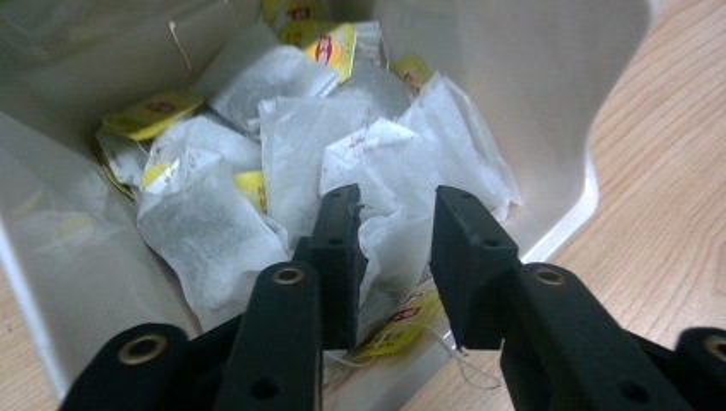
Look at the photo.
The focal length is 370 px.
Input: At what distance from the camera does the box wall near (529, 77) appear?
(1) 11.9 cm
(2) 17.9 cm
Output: 1
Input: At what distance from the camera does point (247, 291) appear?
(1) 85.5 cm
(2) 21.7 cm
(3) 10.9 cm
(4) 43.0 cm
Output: 3
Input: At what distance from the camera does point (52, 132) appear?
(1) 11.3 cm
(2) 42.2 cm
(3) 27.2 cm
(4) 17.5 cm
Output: 1
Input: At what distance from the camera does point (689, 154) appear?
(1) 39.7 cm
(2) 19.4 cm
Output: 2
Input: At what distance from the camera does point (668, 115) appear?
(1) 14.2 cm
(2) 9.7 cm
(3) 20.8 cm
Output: 3
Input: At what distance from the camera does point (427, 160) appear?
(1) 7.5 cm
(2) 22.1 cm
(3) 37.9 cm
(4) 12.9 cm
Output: 4
